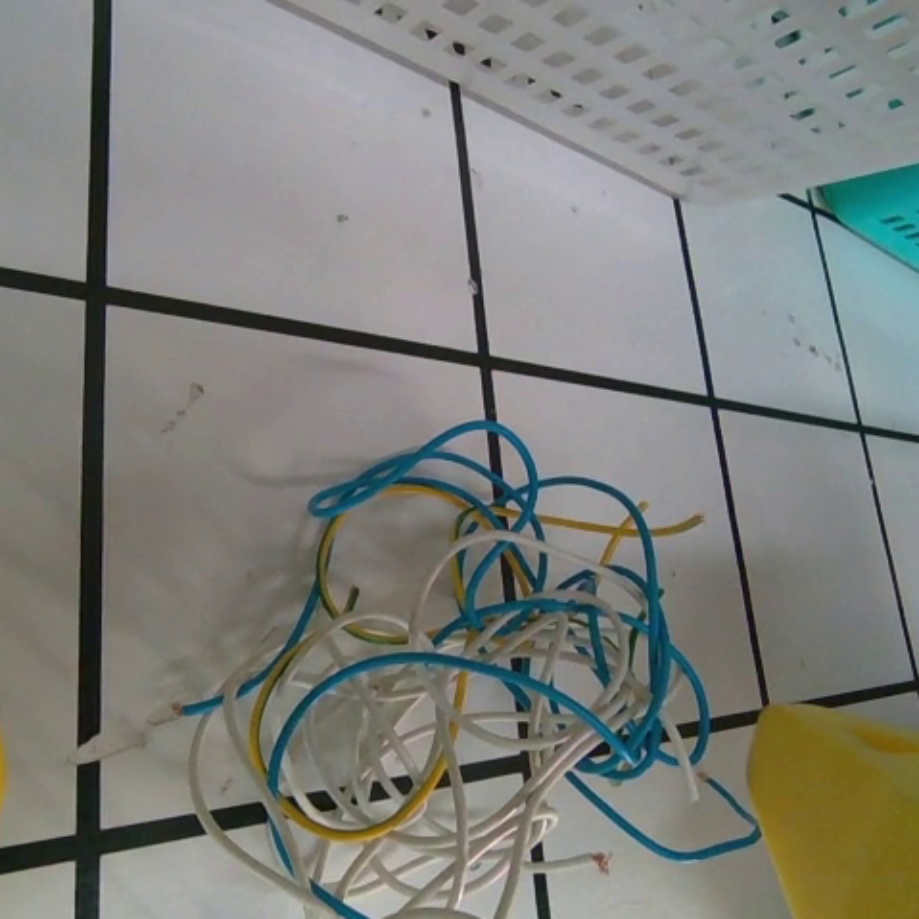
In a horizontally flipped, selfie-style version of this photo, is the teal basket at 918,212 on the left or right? Left
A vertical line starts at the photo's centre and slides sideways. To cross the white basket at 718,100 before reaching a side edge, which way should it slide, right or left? Right
